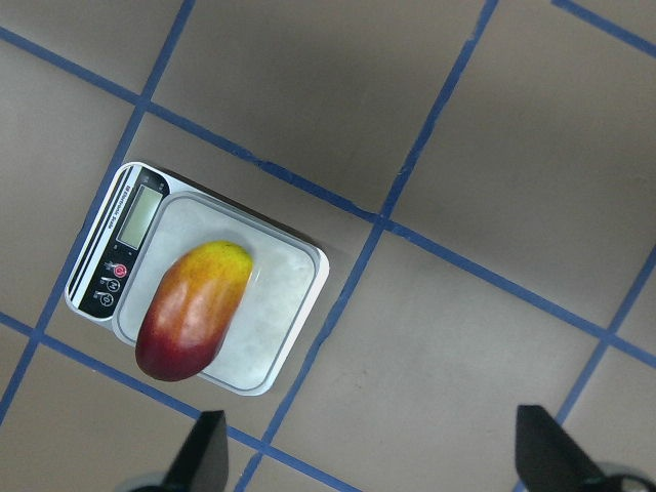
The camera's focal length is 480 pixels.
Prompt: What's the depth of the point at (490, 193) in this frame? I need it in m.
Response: 0.428 metres

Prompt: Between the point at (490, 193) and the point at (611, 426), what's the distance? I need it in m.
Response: 0.247 metres

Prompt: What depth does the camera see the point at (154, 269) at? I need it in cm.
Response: 40.4 centimetres

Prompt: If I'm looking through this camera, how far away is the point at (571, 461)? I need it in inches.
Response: 4.4 inches

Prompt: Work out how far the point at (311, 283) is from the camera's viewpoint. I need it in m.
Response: 0.401 metres

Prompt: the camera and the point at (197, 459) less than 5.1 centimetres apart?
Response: Nope

